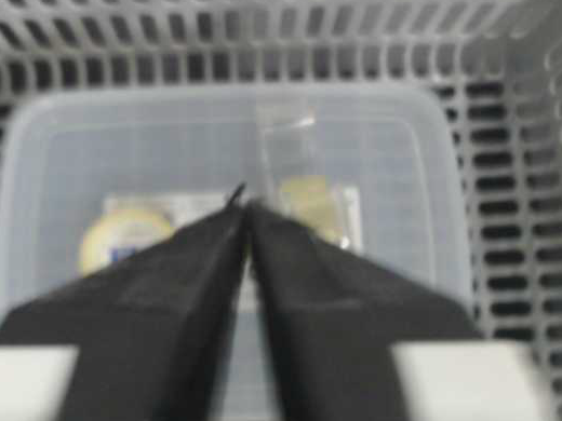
Input: how about the spot at pixel x=67, y=34, is it farther than 600 mm from the camera
Output: no
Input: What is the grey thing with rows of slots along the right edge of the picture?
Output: A plastic basket
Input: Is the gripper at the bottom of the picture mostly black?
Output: Yes, mostly black
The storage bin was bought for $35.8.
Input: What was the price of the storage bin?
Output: $35.8
Input: What's the camera's distance to the spot at pixel x=132, y=234, in millimeters?
Output: roughly 297 mm
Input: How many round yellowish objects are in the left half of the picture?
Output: One
Input: Say the depth of the point located at x=308, y=205. I need it in millimeters.
Output: roughly 279 mm
